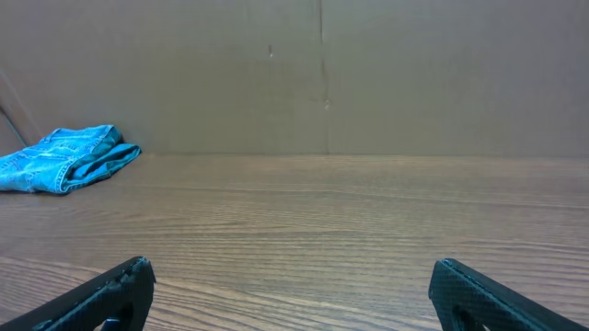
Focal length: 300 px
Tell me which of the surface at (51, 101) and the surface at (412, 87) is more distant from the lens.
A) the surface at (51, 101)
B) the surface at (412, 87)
A
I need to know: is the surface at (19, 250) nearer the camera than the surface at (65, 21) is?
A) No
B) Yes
B
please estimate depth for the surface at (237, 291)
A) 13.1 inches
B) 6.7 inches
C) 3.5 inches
A
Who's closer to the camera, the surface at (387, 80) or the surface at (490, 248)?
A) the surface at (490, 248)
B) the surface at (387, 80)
A
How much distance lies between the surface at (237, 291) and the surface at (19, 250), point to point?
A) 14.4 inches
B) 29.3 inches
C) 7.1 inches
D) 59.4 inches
A
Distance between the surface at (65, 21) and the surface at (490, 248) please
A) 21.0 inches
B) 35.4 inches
B
